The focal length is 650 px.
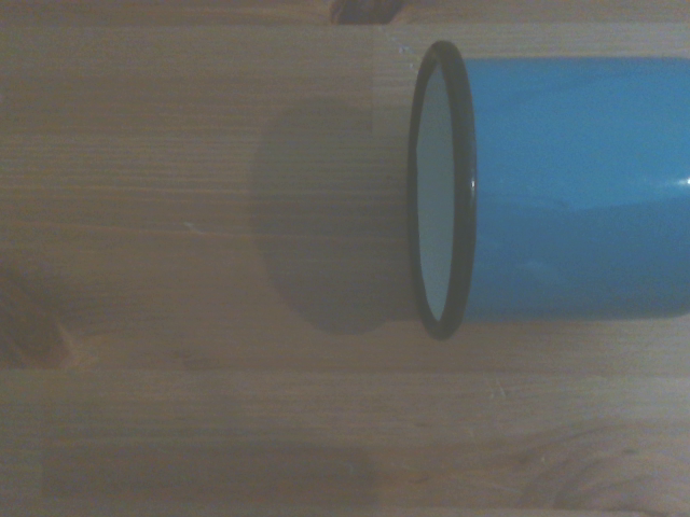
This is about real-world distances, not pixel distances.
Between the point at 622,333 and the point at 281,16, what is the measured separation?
7.13 inches

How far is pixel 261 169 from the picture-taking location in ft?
0.843

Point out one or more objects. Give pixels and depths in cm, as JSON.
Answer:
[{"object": "mug", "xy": [570, 183], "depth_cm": 16.2}]

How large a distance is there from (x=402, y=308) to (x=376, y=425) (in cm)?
4.4

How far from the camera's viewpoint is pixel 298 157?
0.257 meters

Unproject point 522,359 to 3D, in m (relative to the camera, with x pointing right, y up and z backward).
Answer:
(0.066, -0.034, -0.240)

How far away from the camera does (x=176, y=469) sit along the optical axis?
0.240m

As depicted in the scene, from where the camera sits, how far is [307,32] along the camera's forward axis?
0.266 metres

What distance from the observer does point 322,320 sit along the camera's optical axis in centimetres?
24.6

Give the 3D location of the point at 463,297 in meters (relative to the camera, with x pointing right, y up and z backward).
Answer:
(0.032, -0.008, -0.170)

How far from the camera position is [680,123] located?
16.7 cm

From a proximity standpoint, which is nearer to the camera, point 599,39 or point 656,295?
point 656,295

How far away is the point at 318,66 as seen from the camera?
26.3cm

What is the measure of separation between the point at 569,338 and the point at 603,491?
54mm

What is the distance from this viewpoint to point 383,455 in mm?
237

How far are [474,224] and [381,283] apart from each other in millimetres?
90

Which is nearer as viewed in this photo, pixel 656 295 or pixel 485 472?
pixel 656 295

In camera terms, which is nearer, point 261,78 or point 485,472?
point 485,472
